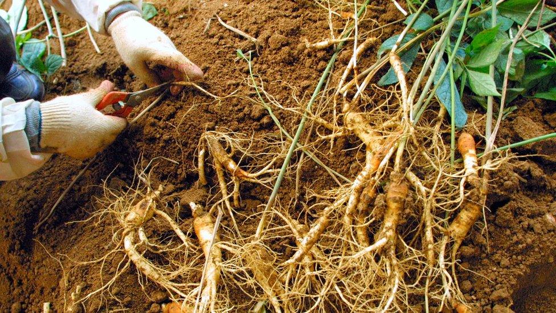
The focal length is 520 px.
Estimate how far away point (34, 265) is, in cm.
81.5
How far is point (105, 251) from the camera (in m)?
0.774
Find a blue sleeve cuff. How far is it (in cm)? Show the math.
Pixel: (33, 126)
Edge pixels: (33, 101), (34, 152)
Apparent span = sqrt((34 - 33)^2 + (152 - 101)^2) = 51 px
True span: about 7.7 cm
Depth = focal length * true span / apparent span = 520 * 7.7 / 51 = 78.5 cm
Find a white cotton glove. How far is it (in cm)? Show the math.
Pixel: (150, 52)
Edge pixels: (112, 22), (193, 80)
Apparent span = sqrt((193 - 112)^2 + (80 - 22)^2) = 100 px
True span: about 16.9 cm
Depth = focal length * true span / apparent span = 520 * 16.9 / 100 = 87.9 cm
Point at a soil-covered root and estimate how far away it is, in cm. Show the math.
Pixel: (462, 218)
Edge pixels: (452, 305), (471, 135)
Apparent span = sqrt((471 - 452)^2 + (305 - 135)^2) = 171 px
True span: about 22.8 cm
Depth = focal length * true span / apparent span = 520 * 22.8 / 171 = 69.3 cm
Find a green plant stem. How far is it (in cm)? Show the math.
Pixel: (284, 130)
Edge pixels: (241, 53), (348, 182)
Apparent span = sqrt((348 - 241)^2 + (182 - 53)^2) = 168 px
True span: about 24.7 cm
Depth = focal length * true span / apparent span = 520 * 24.7 / 168 = 76.5 cm
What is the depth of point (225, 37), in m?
0.898
